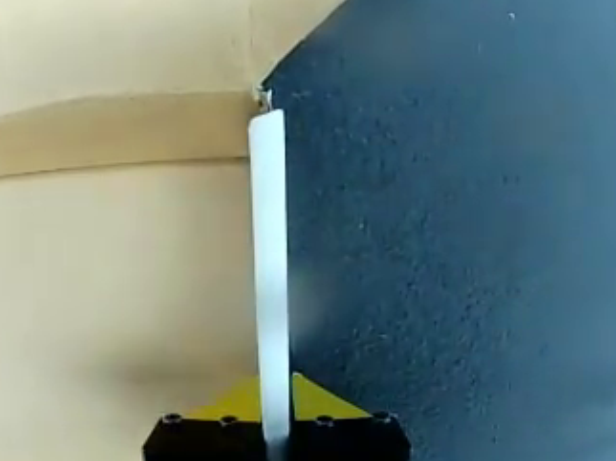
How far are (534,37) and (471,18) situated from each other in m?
0.025

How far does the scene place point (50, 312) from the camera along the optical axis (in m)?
0.096

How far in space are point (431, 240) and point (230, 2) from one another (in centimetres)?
8.4

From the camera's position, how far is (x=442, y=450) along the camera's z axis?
10.9 cm

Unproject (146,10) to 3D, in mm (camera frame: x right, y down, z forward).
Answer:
(-43, -61, 92)

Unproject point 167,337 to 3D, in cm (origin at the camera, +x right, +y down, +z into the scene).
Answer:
(-3.6, 2.8, 9.8)

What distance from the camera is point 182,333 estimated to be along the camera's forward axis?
0.098 m

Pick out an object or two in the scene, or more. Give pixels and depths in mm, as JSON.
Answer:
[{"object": "cardboard box", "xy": [27, 293], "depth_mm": 95}]

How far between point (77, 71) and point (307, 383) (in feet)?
0.330

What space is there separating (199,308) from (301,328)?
0.090 feet

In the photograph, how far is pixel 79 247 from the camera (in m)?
0.095

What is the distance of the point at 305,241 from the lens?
10.4 centimetres

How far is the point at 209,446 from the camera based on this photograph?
2.65 inches

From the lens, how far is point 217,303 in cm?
10.3

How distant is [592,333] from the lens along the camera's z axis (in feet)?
0.372

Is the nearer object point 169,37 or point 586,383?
point 169,37
